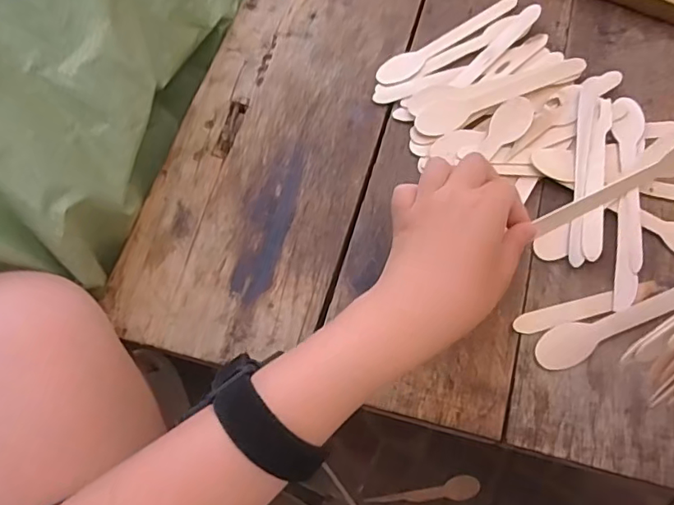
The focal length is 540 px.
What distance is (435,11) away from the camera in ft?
1.607

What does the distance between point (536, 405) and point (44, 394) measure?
0.285 metres

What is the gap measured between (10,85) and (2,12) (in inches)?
1.63

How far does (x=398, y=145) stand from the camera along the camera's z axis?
437 mm

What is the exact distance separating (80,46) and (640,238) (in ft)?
1.338

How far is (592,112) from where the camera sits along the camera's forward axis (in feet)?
1.383

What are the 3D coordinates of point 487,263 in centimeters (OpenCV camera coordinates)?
(8.9, 0.6, 30.9)

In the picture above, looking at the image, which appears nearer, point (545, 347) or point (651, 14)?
point (545, 347)

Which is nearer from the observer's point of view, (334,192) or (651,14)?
(334,192)

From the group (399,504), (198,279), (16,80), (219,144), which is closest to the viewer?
(16,80)

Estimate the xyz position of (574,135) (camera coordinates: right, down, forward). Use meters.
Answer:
(0.193, -0.095, 0.419)

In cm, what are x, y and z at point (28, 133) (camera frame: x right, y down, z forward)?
(-17.7, -6.9, 33.5)

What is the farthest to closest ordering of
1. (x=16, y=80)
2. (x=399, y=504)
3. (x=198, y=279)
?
(x=399, y=504), (x=198, y=279), (x=16, y=80)

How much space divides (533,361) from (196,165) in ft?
0.976

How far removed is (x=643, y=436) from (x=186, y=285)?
0.330 metres

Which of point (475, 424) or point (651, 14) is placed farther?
point (651, 14)

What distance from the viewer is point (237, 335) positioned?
1.265ft

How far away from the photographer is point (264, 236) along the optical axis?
0.416 metres

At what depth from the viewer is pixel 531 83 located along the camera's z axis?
0.438 metres

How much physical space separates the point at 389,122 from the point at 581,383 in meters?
0.251

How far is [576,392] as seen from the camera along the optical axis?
0.346 meters

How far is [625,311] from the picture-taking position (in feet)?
1.176

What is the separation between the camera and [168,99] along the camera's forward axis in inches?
20.18
